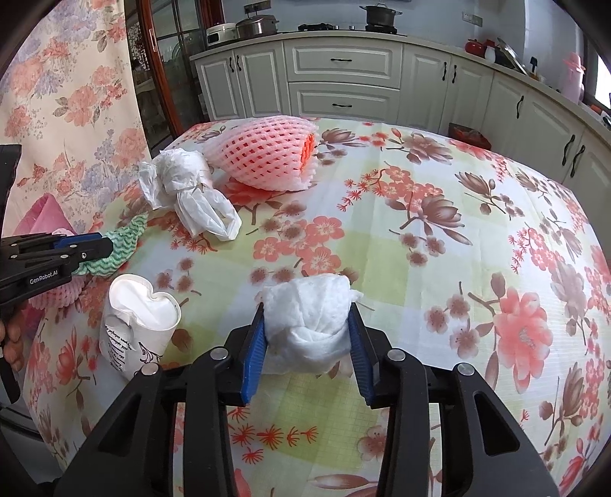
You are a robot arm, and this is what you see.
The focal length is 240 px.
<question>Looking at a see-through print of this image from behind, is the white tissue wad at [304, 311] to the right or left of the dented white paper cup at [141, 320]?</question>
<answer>left</answer>
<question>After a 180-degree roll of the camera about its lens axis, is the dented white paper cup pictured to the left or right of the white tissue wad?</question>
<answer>right</answer>
